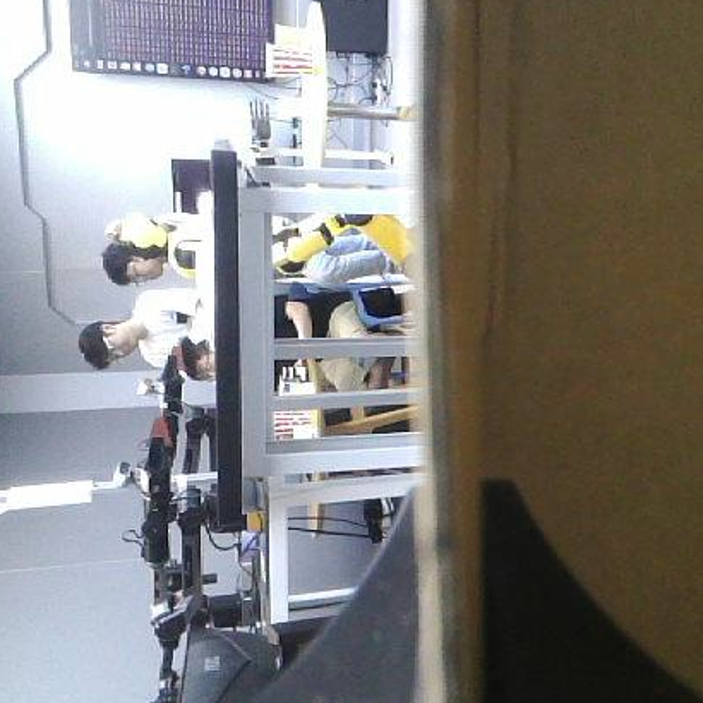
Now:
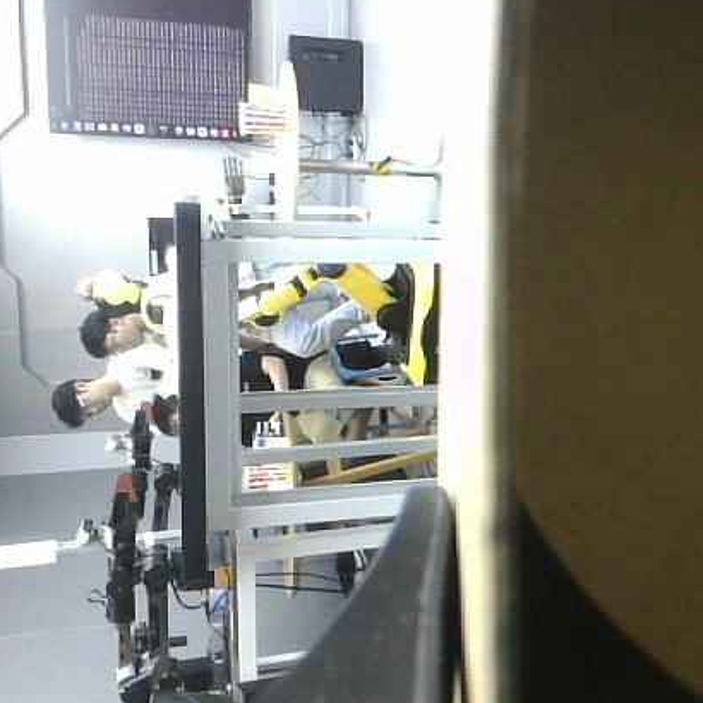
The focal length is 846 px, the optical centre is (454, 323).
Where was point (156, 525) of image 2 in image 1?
[187, 467]
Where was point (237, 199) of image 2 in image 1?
[263, 143]
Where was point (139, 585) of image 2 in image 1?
[173, 524]
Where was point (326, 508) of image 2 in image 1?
[354, 457]
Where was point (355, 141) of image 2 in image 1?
[379, 84]
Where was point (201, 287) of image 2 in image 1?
[236, 236]
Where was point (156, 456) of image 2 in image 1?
[187, 400]
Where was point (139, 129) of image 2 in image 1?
[162, 69]
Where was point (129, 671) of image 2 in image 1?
[163, 608]
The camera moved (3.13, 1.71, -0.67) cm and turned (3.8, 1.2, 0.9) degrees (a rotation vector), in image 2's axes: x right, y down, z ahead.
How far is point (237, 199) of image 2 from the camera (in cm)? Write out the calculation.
In image 1: (263, 143)
Lens distortion: small
Corrected for the turn = (263, 143) rotated by (-3.8, -1.2, -0.9) degrees = (244, 203)
Shift in x = 244 - 237 = 7 px, too small to triangulate
Estimated depth ≈ 419.1 cm
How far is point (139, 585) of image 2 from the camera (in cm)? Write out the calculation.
In image 1: (173, 524)
Lens distortion: small
Corrected for the turn = (173, 524) rotated by (-3.8, -1.2, -0.9) degrees = (151, 591)
Shift in x = 151 - 139 = 12 px
Pixels from centre = 151 - 454 = -303 px
Depth = (focal length * move right - pixels from centre * move ahead) / shift = (846 * 3.13 - (-303) * (-0.67)) / 12 = (2647.98 - 203.01) / 12 = 2444.97 / 12 = 203.7 cm
